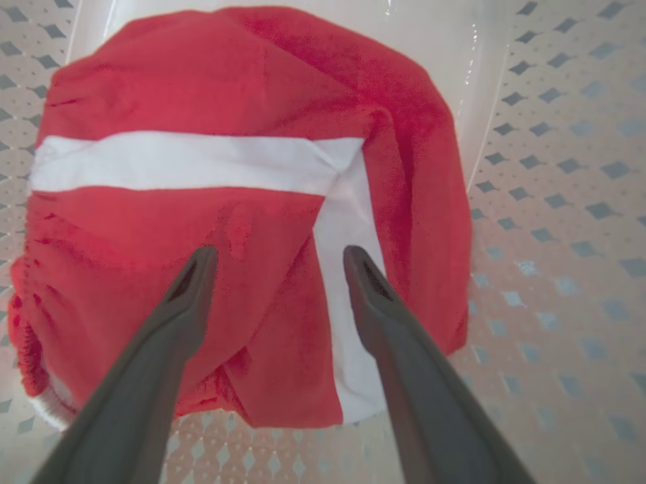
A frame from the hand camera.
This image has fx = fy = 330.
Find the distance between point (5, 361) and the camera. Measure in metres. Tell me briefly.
Seen from the camera, point (5, 361) lies at a depth of 0.130 metres.
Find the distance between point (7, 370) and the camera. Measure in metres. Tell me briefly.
Seen from the camera, point (7, 370) lies at a depth of 0.129 metres.
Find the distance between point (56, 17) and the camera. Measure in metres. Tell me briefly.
Seen from the camera, point (56, 17) lies at a depth of 0.120 metres.
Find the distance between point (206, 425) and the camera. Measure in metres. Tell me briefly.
Seen from the camera, point (206, 425) lies at a depth of 0.158 metres.
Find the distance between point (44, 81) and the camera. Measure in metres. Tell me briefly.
Seen from the camera, point (44, 81) lies at a depth of 0.126 metres.
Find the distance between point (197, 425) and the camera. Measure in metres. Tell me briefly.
Seen from the camera, point (197, 425) lies at a depth of 0.157 metres.
